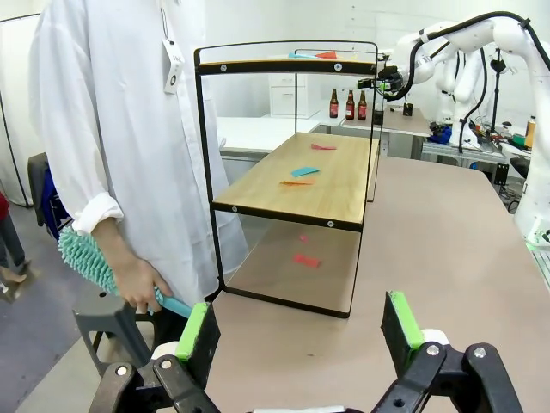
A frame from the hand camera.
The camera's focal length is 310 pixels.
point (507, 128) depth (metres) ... 2.23
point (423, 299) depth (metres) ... 0.45
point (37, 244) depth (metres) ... 2.01
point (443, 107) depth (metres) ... 2.33
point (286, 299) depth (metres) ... 0.47
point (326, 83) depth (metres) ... 2.42
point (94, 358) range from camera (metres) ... 1.08
